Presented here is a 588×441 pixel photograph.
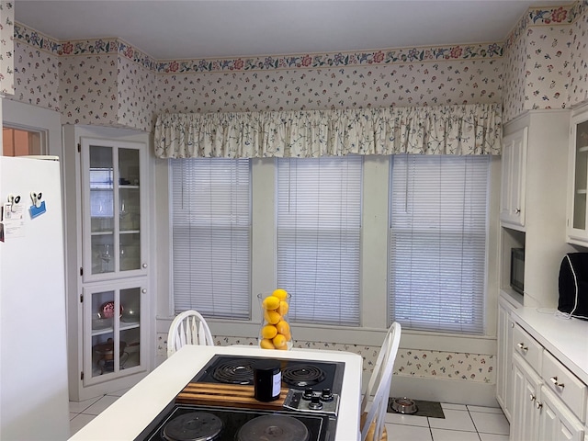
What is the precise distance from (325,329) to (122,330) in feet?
5.31

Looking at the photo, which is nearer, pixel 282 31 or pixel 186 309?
pixel 282 31

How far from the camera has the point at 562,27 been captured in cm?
264

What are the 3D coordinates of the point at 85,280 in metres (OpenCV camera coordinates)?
(-1.55, 0.45, 3.39)

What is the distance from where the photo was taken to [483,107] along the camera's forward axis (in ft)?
10.5

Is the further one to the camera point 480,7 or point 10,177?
point 480,7

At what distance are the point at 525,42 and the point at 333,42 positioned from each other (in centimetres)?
123

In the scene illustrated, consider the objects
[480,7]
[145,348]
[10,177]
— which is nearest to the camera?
[10,177]

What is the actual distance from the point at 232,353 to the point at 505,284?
2156mm

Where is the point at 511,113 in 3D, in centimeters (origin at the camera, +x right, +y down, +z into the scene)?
(142, -70, 297)

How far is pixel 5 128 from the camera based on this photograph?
3.08 metres

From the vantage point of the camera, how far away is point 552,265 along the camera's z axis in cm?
269

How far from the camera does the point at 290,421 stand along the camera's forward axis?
1400mm

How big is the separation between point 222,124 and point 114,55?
89 centimetres

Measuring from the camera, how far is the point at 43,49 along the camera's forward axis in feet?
10.4

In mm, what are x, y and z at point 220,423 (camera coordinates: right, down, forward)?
(-222, 615, 1382)

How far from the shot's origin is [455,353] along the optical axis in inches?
133

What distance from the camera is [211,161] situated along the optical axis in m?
3.71

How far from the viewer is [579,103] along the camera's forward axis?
247 centimetres

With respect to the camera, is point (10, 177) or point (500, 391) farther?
point (500, 391)

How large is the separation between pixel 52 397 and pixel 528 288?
2.71 metres

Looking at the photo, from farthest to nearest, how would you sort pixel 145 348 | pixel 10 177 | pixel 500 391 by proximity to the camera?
1. pixel 145 348
2. pixel 500 391
3. pixel 10 177

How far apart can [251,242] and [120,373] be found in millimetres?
1452
